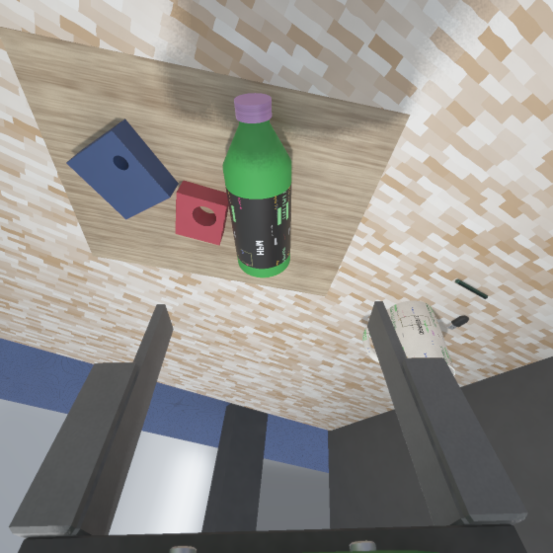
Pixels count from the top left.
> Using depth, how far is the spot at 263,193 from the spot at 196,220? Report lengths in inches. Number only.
5
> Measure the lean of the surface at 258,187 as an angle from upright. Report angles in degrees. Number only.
82
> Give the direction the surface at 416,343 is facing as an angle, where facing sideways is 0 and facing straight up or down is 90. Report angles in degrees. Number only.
1
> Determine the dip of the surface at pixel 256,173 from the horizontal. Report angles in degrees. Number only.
30
